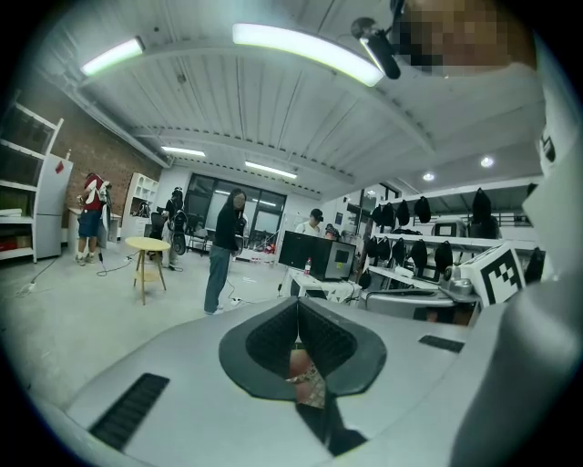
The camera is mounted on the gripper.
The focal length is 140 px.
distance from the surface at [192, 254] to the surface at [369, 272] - 428.1 cm
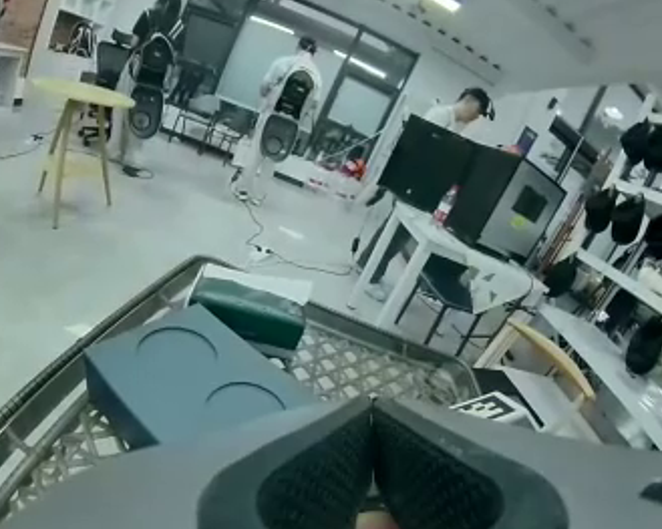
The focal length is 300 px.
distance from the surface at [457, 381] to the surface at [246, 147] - 378.4 cm
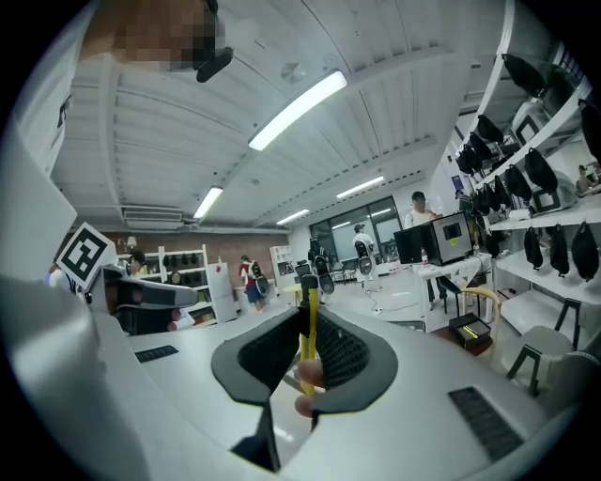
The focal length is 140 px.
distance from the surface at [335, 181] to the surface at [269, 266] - 371.7 cm
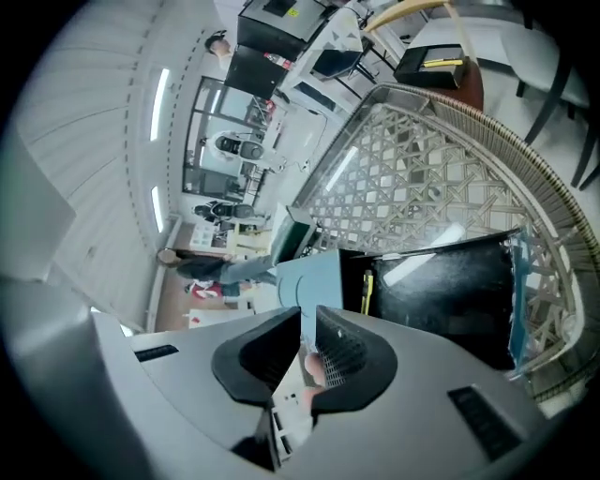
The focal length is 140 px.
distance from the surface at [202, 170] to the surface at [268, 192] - 252.2 cm
